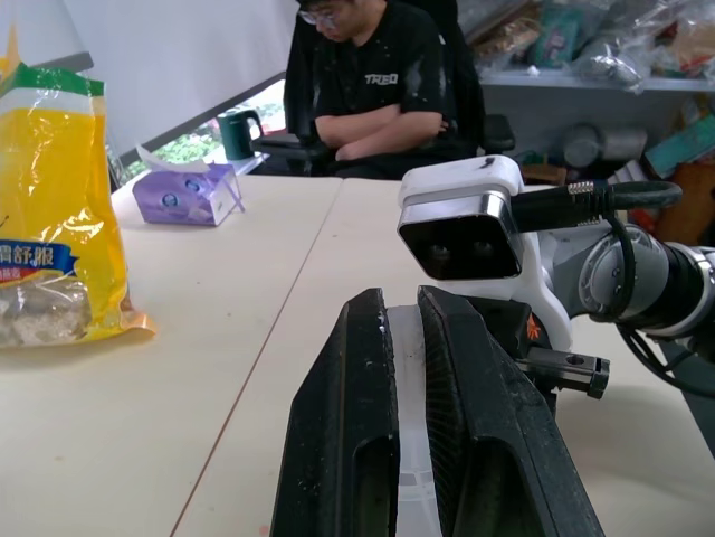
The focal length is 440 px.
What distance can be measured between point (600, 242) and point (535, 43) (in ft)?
4.705

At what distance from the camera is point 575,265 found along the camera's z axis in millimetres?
241

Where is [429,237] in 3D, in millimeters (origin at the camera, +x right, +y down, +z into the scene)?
(27, -13, 169)

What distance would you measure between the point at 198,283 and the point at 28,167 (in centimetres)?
20.0

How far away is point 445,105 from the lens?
111.5 centimetres

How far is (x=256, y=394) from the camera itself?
1.271 feet

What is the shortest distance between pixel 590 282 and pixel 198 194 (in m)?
0.509

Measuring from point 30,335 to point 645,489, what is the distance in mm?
528

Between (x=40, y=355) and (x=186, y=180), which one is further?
(x=186, y=180)

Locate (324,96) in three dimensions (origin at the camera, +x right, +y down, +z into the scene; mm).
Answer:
(-90, -478, 1203)

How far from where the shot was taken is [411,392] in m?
0.083

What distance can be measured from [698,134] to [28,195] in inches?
64.42

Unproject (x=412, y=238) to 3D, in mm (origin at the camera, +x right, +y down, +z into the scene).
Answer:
(21, -13, 172)

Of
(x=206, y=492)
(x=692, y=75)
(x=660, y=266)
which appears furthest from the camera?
(x=692, y=75)

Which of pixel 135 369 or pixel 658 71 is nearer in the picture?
pixel 135 369

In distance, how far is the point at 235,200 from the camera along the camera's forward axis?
656 mm

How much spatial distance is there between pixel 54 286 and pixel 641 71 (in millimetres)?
1552

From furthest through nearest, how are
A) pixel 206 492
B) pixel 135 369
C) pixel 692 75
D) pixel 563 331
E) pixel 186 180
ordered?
pixel 692 75, pixel 186 180, pixel 135 369, pixel 206 492, pixel 563 331

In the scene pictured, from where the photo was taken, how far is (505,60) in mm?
1424

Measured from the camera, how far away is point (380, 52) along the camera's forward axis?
3.589ft

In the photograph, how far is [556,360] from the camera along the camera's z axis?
166mm

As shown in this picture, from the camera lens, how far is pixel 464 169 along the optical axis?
169 mm

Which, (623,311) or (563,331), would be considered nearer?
(563,331)
